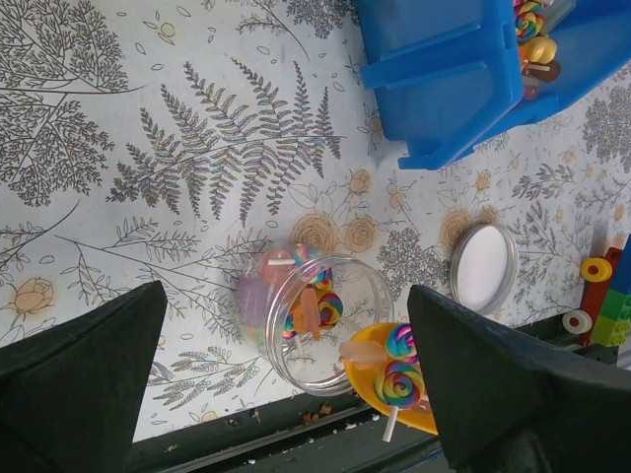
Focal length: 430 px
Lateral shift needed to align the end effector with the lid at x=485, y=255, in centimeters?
18.5 cm right
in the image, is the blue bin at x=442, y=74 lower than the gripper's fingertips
no
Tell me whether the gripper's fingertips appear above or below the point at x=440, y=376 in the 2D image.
above
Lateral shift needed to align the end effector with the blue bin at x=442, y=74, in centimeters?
8.7 cm right
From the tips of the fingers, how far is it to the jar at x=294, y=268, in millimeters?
116 mm
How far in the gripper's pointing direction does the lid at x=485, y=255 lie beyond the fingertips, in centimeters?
16.1 cm
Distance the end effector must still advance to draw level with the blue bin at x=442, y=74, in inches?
5.5 in
